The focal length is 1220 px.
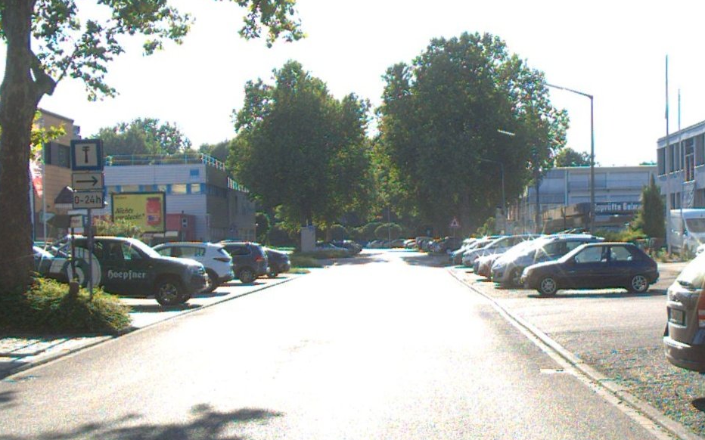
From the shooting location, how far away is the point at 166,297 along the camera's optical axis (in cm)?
3345

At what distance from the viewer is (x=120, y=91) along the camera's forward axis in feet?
82.3

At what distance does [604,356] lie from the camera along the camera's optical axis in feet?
55.7

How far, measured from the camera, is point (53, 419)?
11927mm

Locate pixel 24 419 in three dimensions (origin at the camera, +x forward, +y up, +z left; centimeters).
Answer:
(1197, -184, 316)

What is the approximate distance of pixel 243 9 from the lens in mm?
25808

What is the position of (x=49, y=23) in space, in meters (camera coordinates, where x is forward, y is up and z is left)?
(24.47, 3.69, 5.95)

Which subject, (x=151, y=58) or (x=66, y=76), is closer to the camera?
(x=66, y=76)

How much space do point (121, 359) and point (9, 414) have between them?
247 inches

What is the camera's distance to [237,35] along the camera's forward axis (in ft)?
82.4

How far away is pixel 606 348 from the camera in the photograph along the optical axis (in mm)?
18029

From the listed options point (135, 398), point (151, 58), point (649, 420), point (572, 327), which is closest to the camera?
point (649, 420)

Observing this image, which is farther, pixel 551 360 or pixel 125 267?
pixel 125 267

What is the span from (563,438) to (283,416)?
2.67 m

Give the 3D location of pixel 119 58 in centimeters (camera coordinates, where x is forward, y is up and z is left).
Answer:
(2574, 320, 482)

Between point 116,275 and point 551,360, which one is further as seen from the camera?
point 116,275

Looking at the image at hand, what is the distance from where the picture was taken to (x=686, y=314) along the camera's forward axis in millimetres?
11739

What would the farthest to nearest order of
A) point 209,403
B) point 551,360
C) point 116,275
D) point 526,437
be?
point 116,275
point 551,360
point 209,403
point 526,437

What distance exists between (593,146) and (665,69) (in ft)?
18.9

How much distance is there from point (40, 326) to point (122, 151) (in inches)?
138

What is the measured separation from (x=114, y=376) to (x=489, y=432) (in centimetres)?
725

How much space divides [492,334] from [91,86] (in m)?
9.59

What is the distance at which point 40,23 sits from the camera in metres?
25.1
